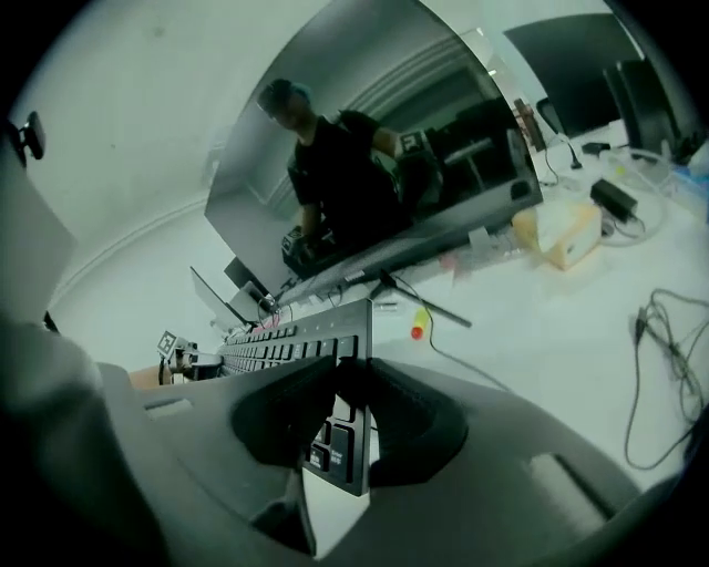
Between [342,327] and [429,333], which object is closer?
[342,327]

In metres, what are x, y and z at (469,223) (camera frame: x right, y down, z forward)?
(0.147, -0.070, 0.188)

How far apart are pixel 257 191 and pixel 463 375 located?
435 mm

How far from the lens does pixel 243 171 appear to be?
25.3 centimetres

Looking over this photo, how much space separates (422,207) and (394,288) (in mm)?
190

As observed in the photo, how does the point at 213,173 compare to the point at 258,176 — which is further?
the point at 213,173

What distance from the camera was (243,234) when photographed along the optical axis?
360 mm

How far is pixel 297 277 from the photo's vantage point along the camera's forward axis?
0.384m

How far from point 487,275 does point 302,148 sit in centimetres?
35.3

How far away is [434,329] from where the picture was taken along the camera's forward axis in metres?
0.239

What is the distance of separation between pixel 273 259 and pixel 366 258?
23.8 centimetres

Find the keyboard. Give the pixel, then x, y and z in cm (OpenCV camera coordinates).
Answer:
[294,343], at (-5.6, 6.0, 13.9)

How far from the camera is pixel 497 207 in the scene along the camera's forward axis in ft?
0.531

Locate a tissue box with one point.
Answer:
(565, 233)

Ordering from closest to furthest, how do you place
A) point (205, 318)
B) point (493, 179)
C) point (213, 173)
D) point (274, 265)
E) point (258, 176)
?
1. point (493, 179)
2. point (258, 176)
3. point (274, 265)
4. point (205, 318)
5. point (213, 173)

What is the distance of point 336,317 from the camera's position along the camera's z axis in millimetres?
131

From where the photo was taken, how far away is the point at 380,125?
156 mm

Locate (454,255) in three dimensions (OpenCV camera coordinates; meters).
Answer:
(0.209, -0.047, 0.324)

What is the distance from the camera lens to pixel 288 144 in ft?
0.662
